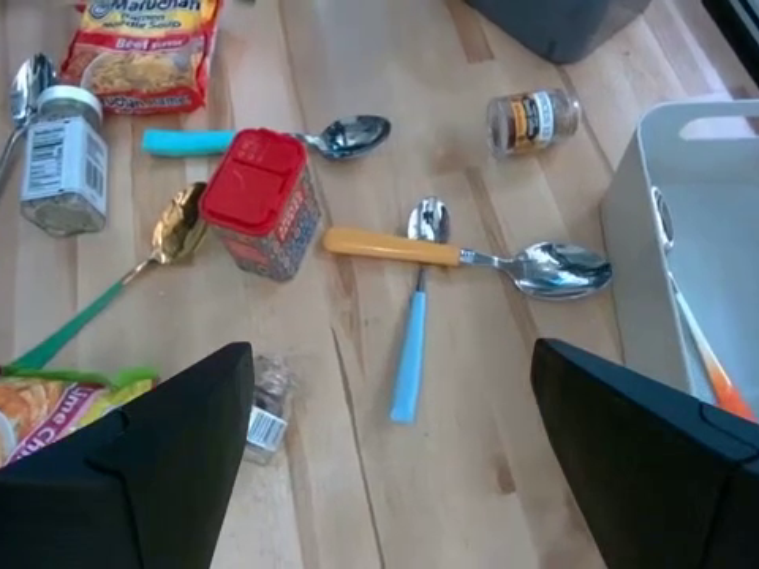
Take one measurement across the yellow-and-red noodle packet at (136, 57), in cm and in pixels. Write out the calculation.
Physical span ≈ 12.1 cm
Endpoints: (65, 57), (211, 57)
Apparent span = 211 - 65 = 146 px
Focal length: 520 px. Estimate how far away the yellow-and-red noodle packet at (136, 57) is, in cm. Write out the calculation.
Distance = focal length · physical span / apparent span = 520 · 12.1 / 146 = 43.1 cm
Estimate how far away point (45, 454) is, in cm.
6.3
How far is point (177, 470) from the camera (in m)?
0.07
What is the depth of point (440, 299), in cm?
35.0
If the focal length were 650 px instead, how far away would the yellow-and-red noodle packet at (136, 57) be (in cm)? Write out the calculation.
Distance = focal length · physical span / apparent span = 650 · 12.1 / 146 = 53.9 cm
